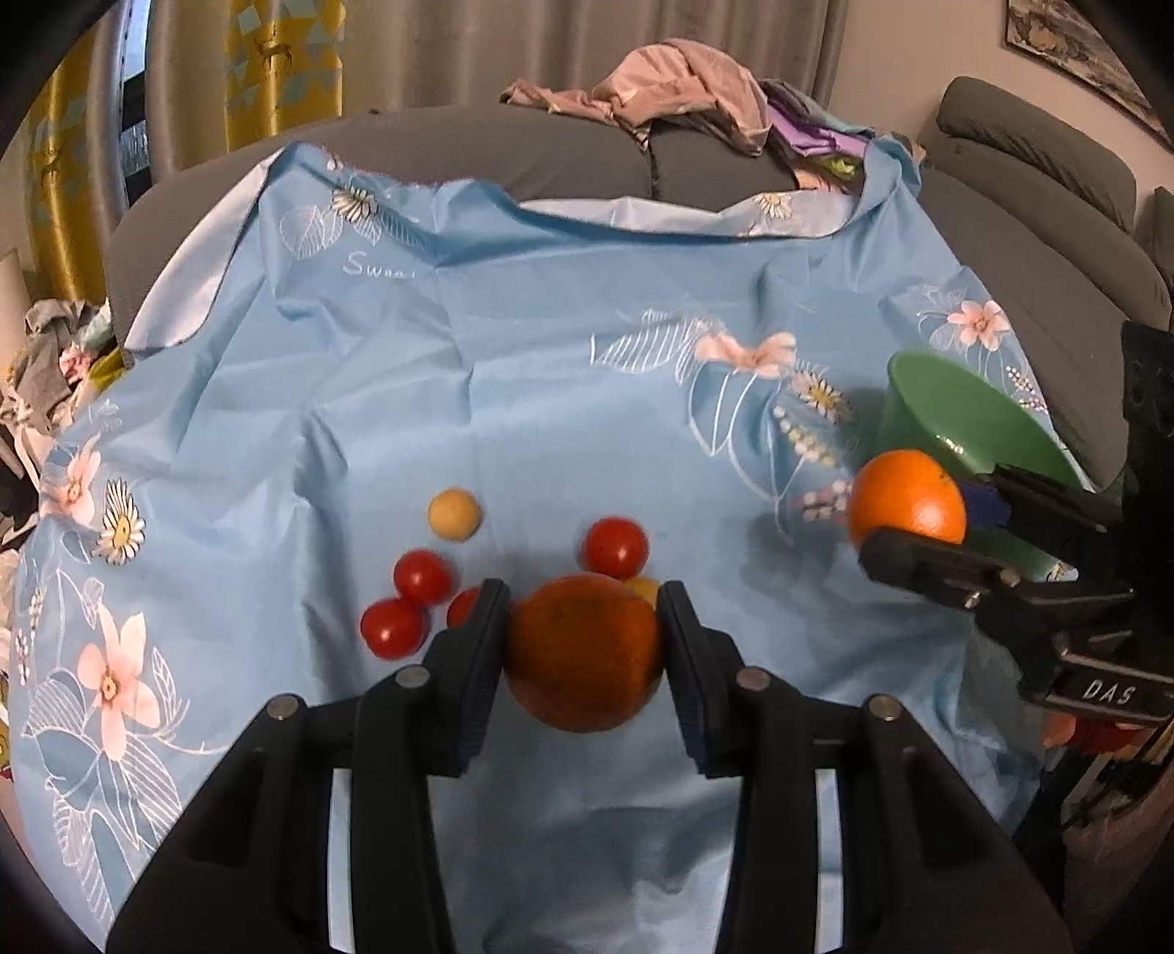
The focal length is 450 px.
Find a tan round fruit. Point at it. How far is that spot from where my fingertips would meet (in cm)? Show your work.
Where the fingertips would meet: at (588, 597), depth ≈ 13.1 cm
Tan round fruit: at (456, 514), depth ≈ 20.8 cm
Ahead = object depth - fingertip depth = 20.8 - 13.1 = 7.7 cm
Right of the fingertips ≈ -6.4 cm
Down from the fingertips ≈ -1.8 cm
Total distance = sqrt(ahead^2 + right^2 + down^2) = sqrt(7.7^2 + (-6.4)^2 + (-1.8)^2) = 10.2 cm
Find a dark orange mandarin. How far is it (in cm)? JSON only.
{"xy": [584, 654], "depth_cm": 9.3}
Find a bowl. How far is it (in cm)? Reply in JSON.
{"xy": [962, 426], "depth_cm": 29.8}
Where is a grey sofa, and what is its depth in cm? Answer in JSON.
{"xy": [478, 147], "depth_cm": 42.0}
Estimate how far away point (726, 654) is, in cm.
8.6
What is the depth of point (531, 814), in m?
0.134
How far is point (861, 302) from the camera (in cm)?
55.5
